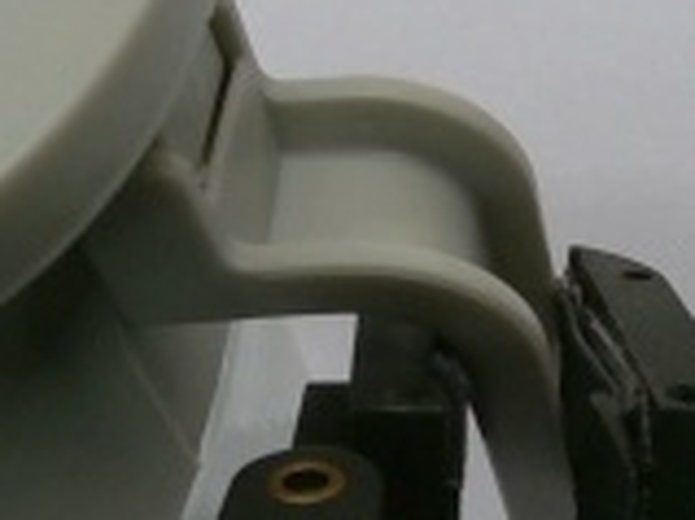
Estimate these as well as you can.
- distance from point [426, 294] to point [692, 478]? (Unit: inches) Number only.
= 1.0
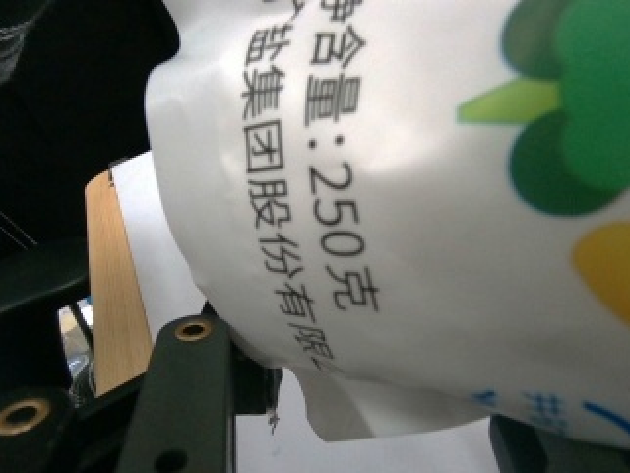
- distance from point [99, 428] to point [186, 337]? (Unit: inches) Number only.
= 0.8
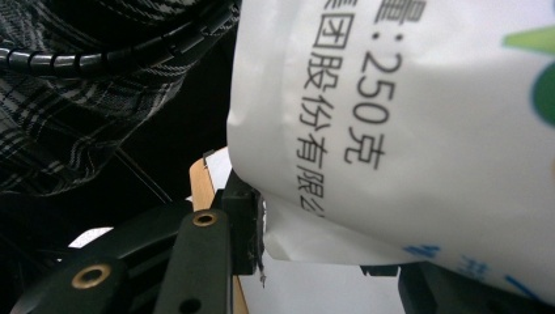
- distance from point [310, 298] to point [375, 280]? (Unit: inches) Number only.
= 1.8
